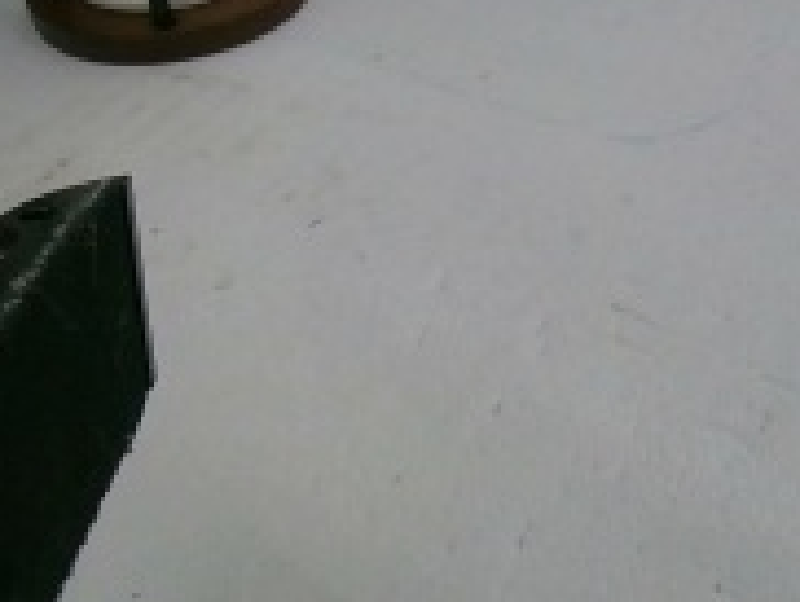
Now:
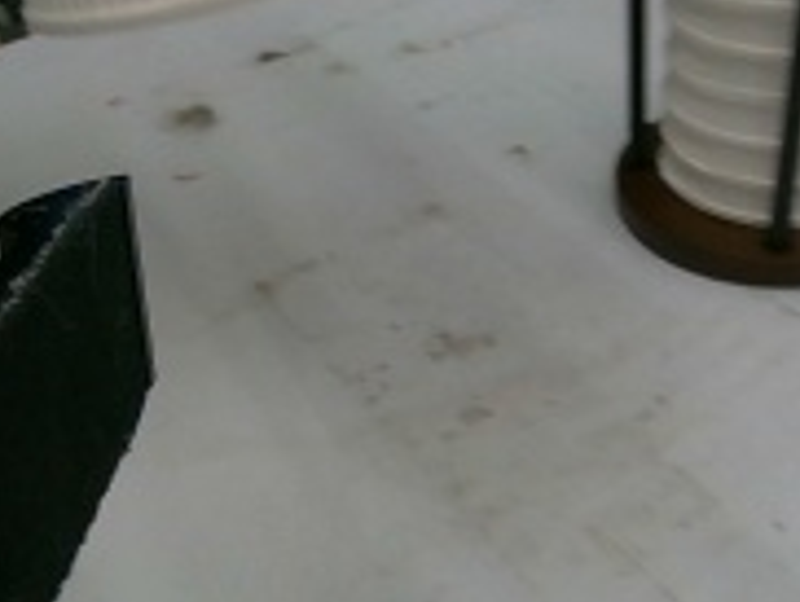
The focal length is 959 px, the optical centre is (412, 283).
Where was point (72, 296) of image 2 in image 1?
on the gripper
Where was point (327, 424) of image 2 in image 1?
out of view
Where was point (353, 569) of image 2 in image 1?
out of view
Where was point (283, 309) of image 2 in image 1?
out of view
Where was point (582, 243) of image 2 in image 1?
out of view
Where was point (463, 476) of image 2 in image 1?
out of view
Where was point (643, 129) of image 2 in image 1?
out of view
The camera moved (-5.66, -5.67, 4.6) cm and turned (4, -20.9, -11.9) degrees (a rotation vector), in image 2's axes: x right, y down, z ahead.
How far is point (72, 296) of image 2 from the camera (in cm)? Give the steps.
Same point in image 1: it moves with the camera, so can't triangulate
Depth by eye ≈ 9.3 cm
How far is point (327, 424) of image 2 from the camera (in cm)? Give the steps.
Same point in image 1: out of view, so can't triangulate
Depth by eye ≈ 27.1 cm
